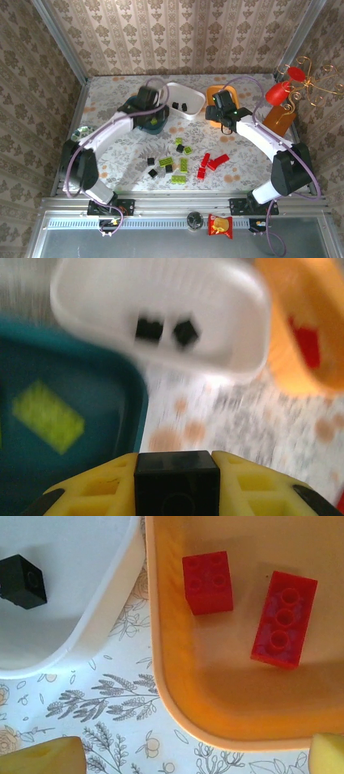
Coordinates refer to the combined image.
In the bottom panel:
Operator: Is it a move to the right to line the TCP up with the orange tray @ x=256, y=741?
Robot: yes
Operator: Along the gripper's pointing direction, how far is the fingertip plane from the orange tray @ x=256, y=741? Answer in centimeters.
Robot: approximately 5.6 centimeters
